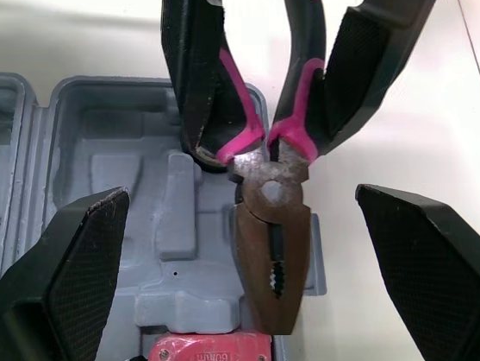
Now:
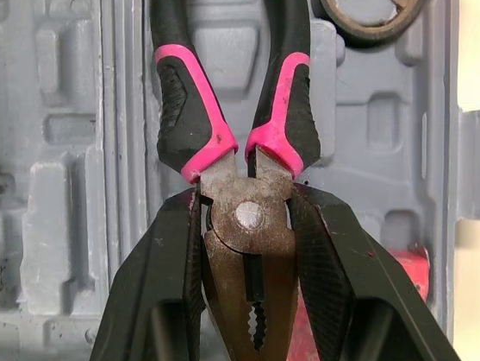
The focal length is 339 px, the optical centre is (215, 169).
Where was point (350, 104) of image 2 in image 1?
[207, 212]
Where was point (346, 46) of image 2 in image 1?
[203, 171]
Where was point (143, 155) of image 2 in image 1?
hidden
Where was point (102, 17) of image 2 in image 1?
[19, 145]
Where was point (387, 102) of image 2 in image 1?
hidden
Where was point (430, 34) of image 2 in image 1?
hidden
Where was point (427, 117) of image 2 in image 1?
hidden
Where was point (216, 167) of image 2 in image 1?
moved
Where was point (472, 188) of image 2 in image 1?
hidden
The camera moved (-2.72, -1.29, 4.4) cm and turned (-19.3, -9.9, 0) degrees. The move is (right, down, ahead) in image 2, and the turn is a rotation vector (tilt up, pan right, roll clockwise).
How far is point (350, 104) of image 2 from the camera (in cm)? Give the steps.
Same point in image 1: (207, 212)
Lens distortion: small
Without the rotation = (207, 212) rotated by (19.3, 9.9, 0) degrees = (267, 96)
Disparity in x = 267 - 350 = -83 px
Pixels from centre = 267 - 215 = 52 px
Depth = (focal length × move right - pixels from centre × move ahead) / disparity = (339 × (-2.72) - 52 × 4.4) / (-83) = (-922.08 - 228.8) / (-83) = -1150.88 / (-83) = 13.9 cm
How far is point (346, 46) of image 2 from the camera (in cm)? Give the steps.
Same point in image 1: (203, 171)
Lens distortion: small
Without the rotation = (203, 171) rotated by (19.3, 9.9, 0) degrees = (263, 52)
Disparity in x = 263 - 346 = -83 px
Pixels from centre = 263 - 215 = 48 px
Depth = (focal length × move right - pixels from centre × move ahead) / disparity = (339 × (-2.72) - 48 × 4.4) / (-83) = (-922.08 - 211.2) / (-83) = -1133.28 / (-83) = 13.7 cm
